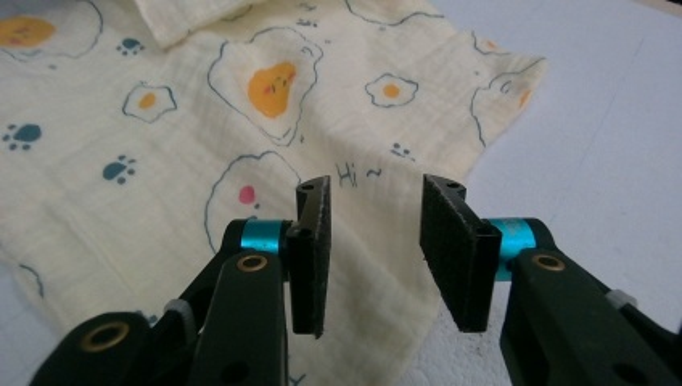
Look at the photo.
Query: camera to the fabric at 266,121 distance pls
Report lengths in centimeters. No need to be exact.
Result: 18 cm, roughly.
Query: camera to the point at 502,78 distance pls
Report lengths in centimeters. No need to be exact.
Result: 21 cm, roughly.
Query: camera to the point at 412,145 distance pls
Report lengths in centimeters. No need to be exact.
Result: 18 cm, roughly.
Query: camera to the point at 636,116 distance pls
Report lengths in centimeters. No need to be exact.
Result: 19 cm, roughly.
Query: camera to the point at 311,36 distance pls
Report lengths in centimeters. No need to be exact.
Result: 22 cm, roughly.
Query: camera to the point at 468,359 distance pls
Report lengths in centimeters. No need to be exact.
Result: 12 cm, roughly.
